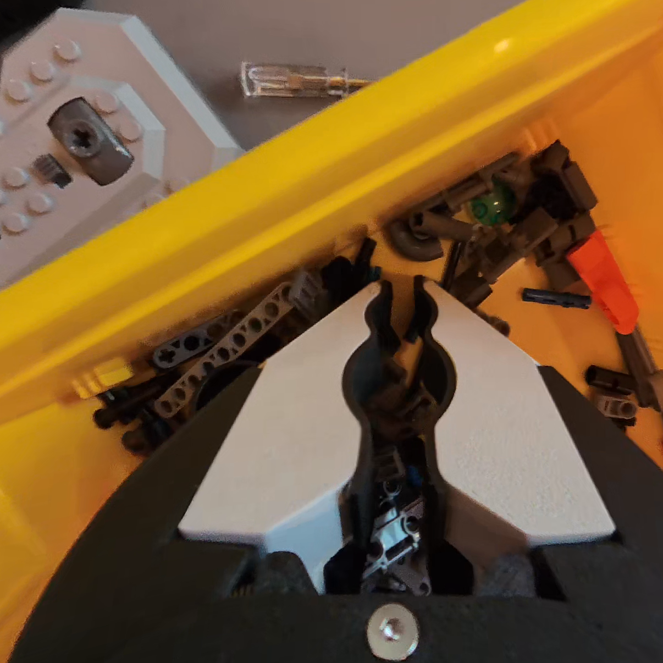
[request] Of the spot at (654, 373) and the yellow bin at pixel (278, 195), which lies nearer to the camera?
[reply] yellow bin at pixel (278, 195)
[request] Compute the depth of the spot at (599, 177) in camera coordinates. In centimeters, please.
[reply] 12
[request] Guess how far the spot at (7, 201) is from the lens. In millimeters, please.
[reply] 130
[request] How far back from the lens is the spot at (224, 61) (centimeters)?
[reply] 15
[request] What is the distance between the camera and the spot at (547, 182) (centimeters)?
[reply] 13
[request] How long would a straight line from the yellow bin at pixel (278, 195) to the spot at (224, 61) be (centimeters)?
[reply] 12
